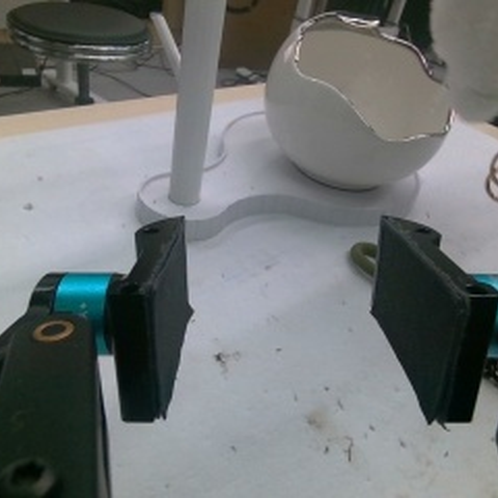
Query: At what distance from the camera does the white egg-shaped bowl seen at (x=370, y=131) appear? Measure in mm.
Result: 277 mm or so.
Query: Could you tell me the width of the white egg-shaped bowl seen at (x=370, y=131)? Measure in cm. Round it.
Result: The white egg-shaped bowl seen at (x=370, y=131): about 13 cm.
